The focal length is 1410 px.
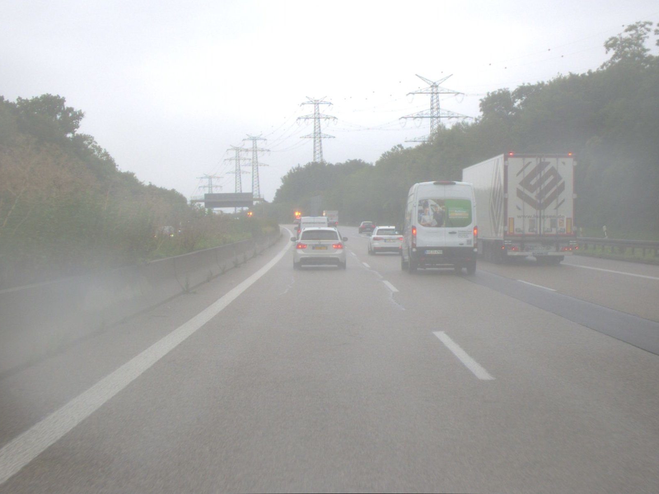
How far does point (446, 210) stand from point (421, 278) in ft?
30.3

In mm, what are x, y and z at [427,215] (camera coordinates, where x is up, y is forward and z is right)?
(901, 40191, 2802)

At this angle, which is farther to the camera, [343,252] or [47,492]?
[343,252]

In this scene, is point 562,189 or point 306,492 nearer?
point 306,492

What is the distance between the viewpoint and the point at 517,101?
160 feet

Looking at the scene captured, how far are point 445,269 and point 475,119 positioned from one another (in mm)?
10400

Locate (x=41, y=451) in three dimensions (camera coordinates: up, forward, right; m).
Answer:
(-1.38, 9.62, -1.95)

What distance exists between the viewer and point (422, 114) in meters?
48.9

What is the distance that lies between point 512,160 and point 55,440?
39968mm

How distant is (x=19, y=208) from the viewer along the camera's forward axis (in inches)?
721

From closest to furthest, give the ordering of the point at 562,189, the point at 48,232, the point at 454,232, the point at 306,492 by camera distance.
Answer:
the point at 306,492
the point at 48,232
the point at 454,232
the point at 562,189

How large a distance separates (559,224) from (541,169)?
79.1 inches

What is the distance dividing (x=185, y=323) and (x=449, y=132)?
28.4 meters

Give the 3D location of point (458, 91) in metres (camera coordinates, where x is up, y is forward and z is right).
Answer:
(5.37, 48.90, 4.48)

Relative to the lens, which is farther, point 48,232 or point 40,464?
point 48,232

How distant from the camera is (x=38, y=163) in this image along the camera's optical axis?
20.2 meters

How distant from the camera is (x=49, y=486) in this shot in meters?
8.17

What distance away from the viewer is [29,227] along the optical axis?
58.4ft

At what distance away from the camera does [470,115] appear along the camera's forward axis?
4895cm

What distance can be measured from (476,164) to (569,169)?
10.5 ft

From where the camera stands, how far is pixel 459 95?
161 ft

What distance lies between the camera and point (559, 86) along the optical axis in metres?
48.6

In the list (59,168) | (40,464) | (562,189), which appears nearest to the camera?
(40,464)
